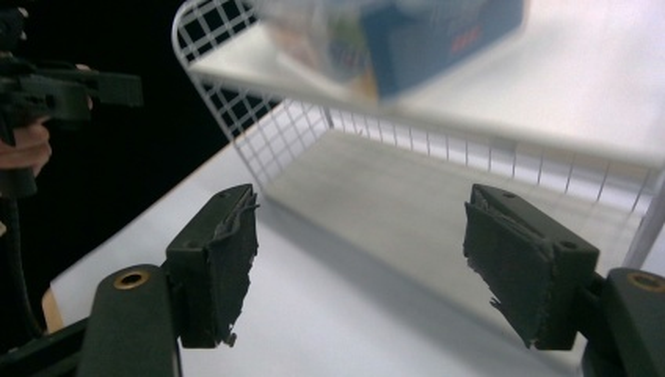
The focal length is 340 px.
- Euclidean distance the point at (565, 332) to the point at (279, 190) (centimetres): 42.1
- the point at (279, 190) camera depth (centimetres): 47.3
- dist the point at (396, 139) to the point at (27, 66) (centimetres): 39.0
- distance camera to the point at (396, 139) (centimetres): 46.9
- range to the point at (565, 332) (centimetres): 7.1
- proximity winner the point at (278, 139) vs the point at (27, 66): point at (27, 66)
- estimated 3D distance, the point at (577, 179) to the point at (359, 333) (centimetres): 27.0
